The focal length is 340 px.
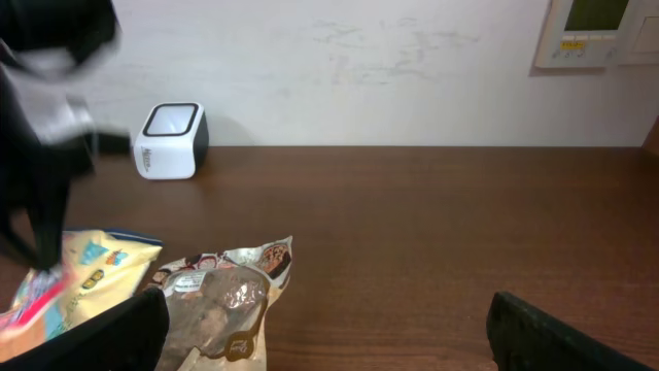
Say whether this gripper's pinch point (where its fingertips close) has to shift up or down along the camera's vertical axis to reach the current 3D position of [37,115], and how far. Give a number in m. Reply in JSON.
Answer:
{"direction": "up", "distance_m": 0.082}

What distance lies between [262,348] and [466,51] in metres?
0.539

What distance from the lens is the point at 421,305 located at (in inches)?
12.07

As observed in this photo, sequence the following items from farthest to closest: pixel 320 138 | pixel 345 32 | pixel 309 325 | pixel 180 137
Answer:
1. pixel 320 138
2. pixel 345 32
3. pixel 180 137
4. pixel 309 325

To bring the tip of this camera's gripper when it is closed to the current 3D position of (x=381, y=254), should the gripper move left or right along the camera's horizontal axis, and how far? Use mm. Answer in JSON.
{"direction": "right", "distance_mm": 61}

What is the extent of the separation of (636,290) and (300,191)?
38.9 centimetres

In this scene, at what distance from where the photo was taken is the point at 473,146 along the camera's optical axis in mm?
628

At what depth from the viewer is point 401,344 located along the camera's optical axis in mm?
272

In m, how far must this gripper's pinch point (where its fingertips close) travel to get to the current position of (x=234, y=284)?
0.214

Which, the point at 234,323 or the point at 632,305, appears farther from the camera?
the point at 632,305

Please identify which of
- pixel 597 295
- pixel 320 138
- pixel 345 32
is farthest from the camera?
pixel 320 138

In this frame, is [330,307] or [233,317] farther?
[330,307]

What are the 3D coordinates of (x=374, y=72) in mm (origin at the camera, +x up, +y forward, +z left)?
(191, 571, -82)

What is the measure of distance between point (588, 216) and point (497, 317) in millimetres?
445

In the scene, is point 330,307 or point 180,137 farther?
point 180,137

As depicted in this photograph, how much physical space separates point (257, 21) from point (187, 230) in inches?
13.70

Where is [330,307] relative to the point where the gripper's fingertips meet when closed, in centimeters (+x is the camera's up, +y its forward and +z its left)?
(-7.8, 21.1, -0.3)

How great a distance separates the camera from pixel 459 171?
540 mm

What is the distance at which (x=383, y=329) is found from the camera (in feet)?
0.936

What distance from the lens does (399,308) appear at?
303 mm

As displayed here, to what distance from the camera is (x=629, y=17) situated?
513 millimetres

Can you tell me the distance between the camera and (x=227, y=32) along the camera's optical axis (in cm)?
54.5

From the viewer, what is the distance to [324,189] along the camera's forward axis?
497mm

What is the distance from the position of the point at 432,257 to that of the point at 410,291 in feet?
0.197

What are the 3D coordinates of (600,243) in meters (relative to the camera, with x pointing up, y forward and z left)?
(-0.068, 0.379, -0.314)

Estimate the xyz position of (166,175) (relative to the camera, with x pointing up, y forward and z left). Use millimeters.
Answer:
(13, 516, 248)

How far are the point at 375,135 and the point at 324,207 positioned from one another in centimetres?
23.5
